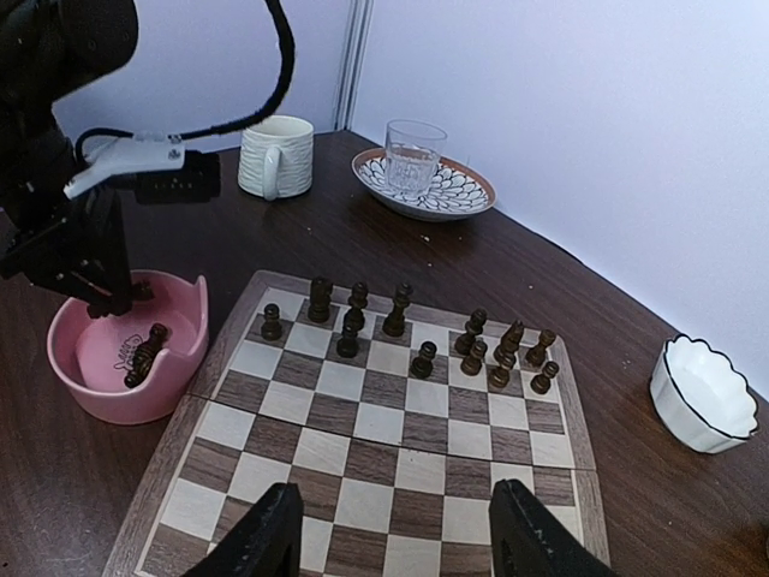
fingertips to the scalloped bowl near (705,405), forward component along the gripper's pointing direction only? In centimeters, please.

19.8 centimetres more.

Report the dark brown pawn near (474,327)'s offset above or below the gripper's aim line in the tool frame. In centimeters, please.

The gripper's vertical error to the dark brown pawn near (474,327), expressed in its own frame, is 6.4 centimetres down.

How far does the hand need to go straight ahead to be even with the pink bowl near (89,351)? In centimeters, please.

I'd say 14.9 centimetres.

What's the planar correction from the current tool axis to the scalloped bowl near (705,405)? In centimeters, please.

To center the scalloped bowl near (705,405) on the tool axis, the gripper moves 34.3 centimetres to the right and 17.0 centimetres down.

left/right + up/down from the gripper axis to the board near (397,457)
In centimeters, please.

To center the board near (397,457) on the tool axis, the gripper moves 0.2 centimetres to the right and 10.4 centimetres down.

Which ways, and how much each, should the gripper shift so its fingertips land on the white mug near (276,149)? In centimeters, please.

Move the gripper 13.5 centimetres to the left, 5.3 centimetres up and 40.7 centimetres forward.

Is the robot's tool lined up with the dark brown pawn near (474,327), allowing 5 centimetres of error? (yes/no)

no

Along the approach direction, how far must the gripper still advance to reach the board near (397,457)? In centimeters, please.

Looks like 11.2 centimetres.

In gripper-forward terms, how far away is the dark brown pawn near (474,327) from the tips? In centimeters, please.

20.3 centimetres along the approach axis.

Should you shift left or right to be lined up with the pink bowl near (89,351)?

Should be left.

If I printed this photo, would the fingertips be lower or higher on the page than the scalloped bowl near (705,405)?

The fingertips are lower in the photo.

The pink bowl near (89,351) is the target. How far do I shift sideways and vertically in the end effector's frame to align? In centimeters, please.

The alignment correction needed for the pink bowl near (89,351) in the gripper's own frame is 23.5 centimetres to the left and 6.2 centimetres down.

